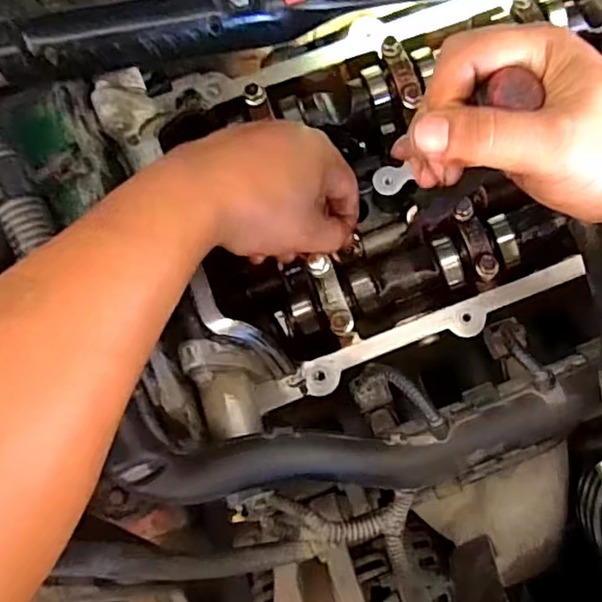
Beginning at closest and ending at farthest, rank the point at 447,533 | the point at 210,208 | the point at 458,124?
the point at 458,124, the point at 210,208, the point at 447,533

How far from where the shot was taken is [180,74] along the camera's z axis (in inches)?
16.67

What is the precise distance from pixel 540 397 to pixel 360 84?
0.230 meters

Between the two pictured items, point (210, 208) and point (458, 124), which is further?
point (210, 208)

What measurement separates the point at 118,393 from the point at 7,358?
0.044 metres

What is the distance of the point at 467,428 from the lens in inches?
12.10

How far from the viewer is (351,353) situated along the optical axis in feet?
1.216

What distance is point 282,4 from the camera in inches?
13.76

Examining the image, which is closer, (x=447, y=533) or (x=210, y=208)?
(x=210, y=208)

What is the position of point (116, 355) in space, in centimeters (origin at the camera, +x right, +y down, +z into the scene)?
(-6.7, 2.1, 25.2)

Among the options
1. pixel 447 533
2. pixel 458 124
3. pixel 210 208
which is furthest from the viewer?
pixel 447 533

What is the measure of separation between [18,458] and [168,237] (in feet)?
0.345

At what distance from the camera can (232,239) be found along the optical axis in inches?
12.69

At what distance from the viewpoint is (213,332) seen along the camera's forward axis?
34.1 centimetres

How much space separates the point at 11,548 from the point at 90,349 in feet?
0.230

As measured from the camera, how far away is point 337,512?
402 mm

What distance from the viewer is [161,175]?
0.967ft

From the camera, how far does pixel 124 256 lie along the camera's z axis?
26.4 centimetres

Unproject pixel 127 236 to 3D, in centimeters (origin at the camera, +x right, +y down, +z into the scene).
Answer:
(-6.8, -2.6, 27.0)

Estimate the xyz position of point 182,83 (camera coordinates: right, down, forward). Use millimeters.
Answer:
(-73, -144, 426)

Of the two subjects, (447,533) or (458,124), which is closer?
(458,124)

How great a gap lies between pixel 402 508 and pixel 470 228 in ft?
0.548

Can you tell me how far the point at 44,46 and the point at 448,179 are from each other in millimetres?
223
